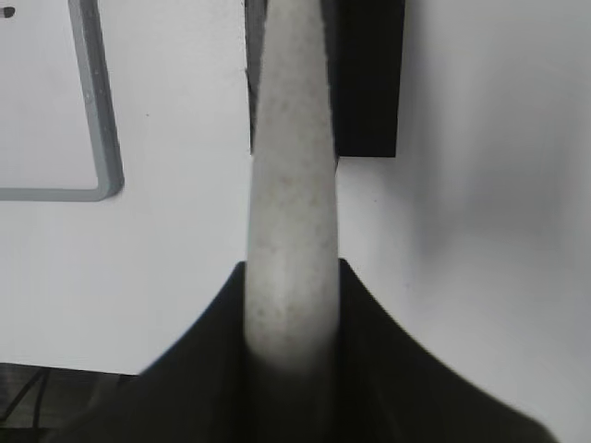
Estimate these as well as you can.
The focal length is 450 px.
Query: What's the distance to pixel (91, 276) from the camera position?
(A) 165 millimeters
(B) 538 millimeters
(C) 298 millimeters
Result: C
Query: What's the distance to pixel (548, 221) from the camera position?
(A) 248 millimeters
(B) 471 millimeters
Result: A
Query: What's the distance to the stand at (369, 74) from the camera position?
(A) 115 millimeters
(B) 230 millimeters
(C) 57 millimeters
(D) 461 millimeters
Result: B
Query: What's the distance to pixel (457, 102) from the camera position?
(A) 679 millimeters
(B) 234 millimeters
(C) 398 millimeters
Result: B
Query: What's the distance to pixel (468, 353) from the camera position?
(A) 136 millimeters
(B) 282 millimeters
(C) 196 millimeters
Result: B
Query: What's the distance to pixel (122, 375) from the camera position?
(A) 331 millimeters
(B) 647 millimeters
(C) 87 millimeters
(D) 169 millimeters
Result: A
